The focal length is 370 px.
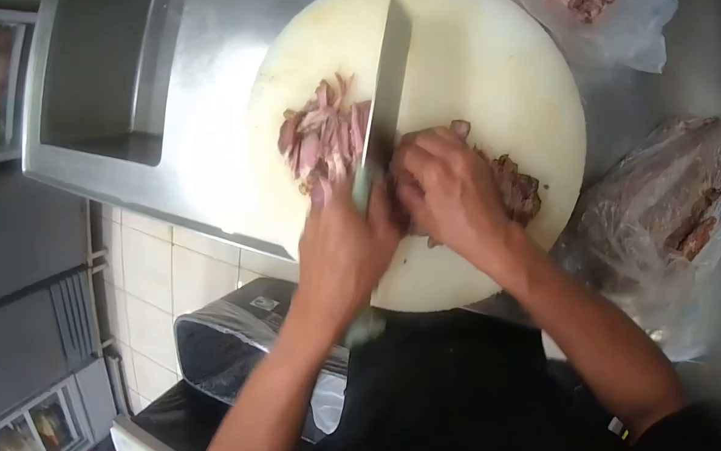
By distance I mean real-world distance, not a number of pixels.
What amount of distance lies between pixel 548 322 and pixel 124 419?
1.084 meters

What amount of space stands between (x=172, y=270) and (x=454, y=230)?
62.72 inches

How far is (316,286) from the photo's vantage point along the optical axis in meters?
0.294

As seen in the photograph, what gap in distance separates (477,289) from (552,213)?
116 millimetres

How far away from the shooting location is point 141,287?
1.652 metres

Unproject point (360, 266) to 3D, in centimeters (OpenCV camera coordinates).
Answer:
(0.0, 3.2, 29.2)

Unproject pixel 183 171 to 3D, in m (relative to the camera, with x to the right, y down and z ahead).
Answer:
(-0.286, -0.089, 0.551)

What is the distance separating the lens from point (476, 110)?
34.7cm

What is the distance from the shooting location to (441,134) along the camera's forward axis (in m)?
0.326

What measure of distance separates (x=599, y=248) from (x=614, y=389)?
0.169 meters

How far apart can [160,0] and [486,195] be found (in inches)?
41.22

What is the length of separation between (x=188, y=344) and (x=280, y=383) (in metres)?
1.000

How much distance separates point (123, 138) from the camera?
3.070 feet

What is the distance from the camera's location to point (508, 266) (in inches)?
11.40

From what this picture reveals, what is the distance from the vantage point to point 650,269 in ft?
1.017

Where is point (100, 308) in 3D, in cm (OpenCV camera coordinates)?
(-142.6, 44.2, 164.7)

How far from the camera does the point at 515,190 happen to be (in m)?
0.327

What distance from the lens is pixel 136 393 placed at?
1.857 m
